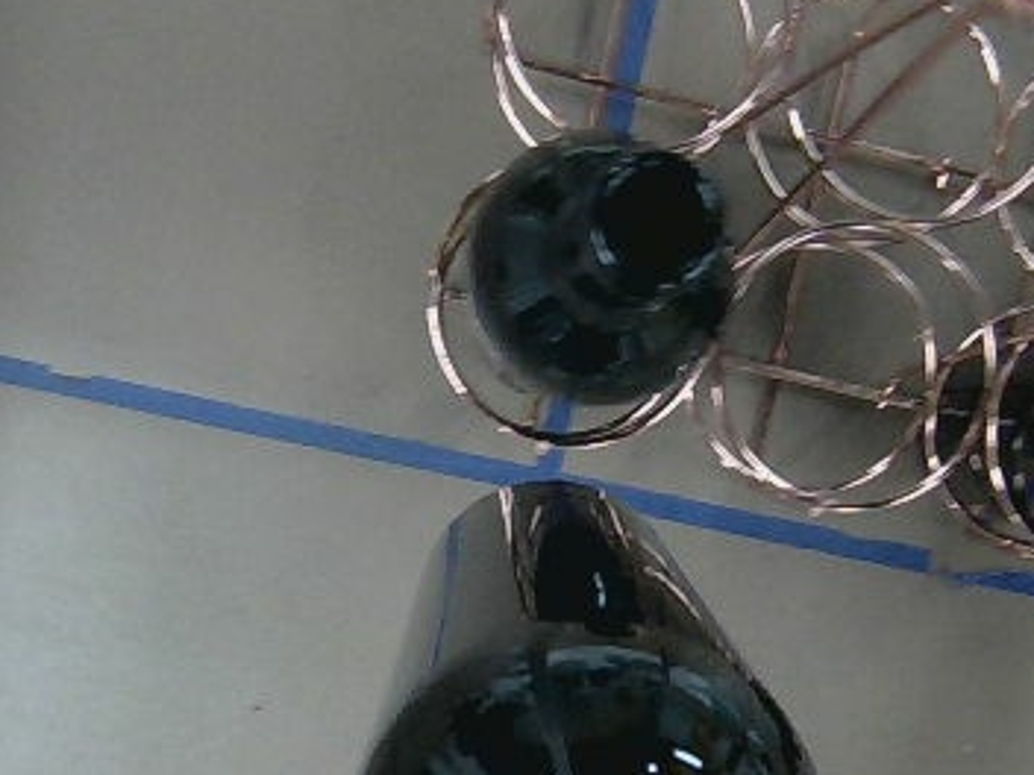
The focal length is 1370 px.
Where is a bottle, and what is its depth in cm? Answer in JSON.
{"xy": [594, 242], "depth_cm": 26.7}
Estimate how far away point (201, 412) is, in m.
0.52
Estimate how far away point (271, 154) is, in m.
0.50
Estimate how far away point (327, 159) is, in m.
0.50
